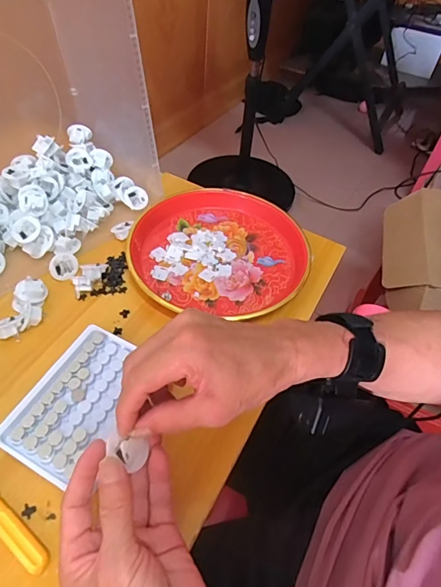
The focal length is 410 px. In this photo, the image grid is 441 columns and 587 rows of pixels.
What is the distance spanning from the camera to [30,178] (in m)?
0.498

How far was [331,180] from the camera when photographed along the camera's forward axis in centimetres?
136.2

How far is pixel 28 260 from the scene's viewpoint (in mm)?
485

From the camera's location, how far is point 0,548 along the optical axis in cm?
32.2

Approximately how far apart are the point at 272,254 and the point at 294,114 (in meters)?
1.342

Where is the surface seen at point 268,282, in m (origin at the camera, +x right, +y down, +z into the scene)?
(0.058, -0.015, 0.504)

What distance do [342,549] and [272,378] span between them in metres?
0.177

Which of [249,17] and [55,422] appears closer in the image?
[55,422]

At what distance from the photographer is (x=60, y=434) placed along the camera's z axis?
359 millimetres

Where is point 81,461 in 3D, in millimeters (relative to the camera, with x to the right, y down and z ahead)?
(-98, 117, 305)

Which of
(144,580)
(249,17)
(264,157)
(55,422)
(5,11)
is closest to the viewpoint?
(144,580)

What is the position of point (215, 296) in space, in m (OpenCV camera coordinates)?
(-0.006, 0.001, 0.485)

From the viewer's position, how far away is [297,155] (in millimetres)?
1390

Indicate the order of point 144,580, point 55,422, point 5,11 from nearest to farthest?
point 144,580, point 55,422, point 5,11

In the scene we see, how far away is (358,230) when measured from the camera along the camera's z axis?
127.5 cm

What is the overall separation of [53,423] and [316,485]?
257 mm

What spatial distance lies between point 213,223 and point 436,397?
12.83 inches

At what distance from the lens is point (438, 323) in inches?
14.59

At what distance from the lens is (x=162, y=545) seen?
0.309 meters

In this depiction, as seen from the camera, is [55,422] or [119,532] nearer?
[119,532]

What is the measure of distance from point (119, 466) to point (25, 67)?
0.452 m

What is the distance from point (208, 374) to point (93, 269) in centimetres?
25.2

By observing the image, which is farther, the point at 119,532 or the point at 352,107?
the point at 352,107
